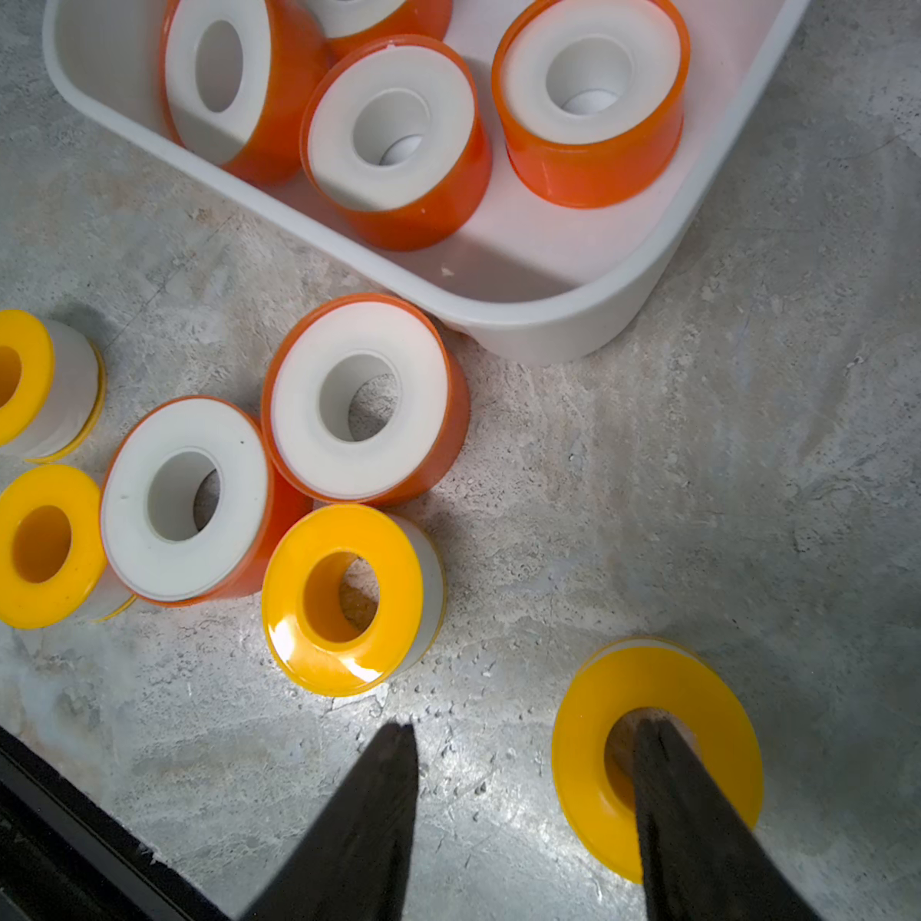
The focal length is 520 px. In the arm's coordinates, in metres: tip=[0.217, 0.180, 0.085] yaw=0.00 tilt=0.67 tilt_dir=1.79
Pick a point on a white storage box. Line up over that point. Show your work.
White storage box: pixel (542, 279)
Spot straight below the gripper: (557, 664)
Error right in the picture ≈ -0.004 m
Error up in the picture ≈ 0.131 m
Picture right, in the arm's axes = (cos(yaw), sin(yaw)) = (cos(0.00), sin(0.00)) = (1.000, 0.000)
Picture up, in the arm's axes = (-sin(yaw), cos(yaw)) = (0.000, 1.000)
Move = error right × picture right + error up × picture up = -0.004 × (1.000, 0.000) + 0.131 × (0.000, 1.000) = (-0.004, 0.131) m
New position = tip + move = (0.217, 0.180) + (-0.004, 0.131) = (0.213, 0.311) m
Distance to move = √((-0.004)² + 0.131²) = 0.131 m
Already lined up (within 0.02 m)? 0.131 ≥ 0.02, so no
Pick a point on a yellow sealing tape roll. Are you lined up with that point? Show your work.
Yellow sealing tape roll: pixel (46, 577)
Spot straight below the gripper: (557, 664)
Error right in the picture ≈ -0.197 m
Error up in the picture ≈ 0.025 m
Picture right, in the arm's axes = (cos(yaw), sin(yaw)) = (cos(0.00), sin(0.00)) = (1.000, 0.000)
Picture up, in the arm's axes = (-sin(yaw), cos(yaw)) = (0.000, 1.000)
Move = error right × picture right + error up × picture up = -0.197 × (1.000, 0.000) + 0.025 × (0.000, 1.000) = (-0.197, 0.025) m
New position = tip + move = (0.217, 0.180) + (-0.197, 0.025) = (0.020, 0.205) m
Distance to move = √((-0.197)² + 0.025²) = 0.199 m
Lined up (within 0.02 m)? 0.199 ≥ 0.02, so no
